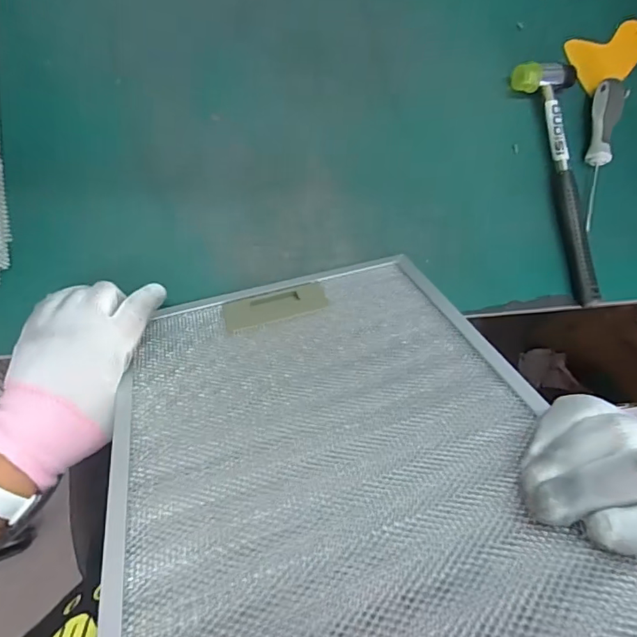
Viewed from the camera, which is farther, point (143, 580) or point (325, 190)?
point (325, 190)

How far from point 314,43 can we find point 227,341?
12.03 inches

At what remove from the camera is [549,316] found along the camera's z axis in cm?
116.0

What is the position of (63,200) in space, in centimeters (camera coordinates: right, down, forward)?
(-22.5, -10.4, 42.7)

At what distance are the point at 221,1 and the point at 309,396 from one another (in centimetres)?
39.4

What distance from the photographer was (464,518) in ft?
0.820

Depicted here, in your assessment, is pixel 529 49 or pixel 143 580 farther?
pixel 529 49

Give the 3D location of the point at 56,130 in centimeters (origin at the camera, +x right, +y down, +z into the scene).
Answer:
(-23.4, -16.8, 43.3)

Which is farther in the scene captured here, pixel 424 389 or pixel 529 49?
pixel 529 49

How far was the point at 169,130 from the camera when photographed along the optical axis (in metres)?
0.445

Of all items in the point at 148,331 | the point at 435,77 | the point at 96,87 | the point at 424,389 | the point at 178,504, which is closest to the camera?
the point at 178,504

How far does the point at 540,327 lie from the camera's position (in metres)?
1.184

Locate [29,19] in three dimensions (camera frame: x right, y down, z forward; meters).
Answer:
(-0.264, -0.273, 0.442)

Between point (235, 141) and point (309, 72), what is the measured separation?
0.100 m

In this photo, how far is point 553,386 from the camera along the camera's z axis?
3.856ft

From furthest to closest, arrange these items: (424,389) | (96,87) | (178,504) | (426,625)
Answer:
(96,87)
(424,389)
(178,504)
(426,625)

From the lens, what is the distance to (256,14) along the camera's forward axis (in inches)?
18.41

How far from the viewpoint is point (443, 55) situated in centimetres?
48.9

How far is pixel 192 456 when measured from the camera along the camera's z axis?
0.300m

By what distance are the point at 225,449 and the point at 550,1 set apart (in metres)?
0.555

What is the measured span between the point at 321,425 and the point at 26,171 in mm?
343

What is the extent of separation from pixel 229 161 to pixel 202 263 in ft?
0.319

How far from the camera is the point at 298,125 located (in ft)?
1.489
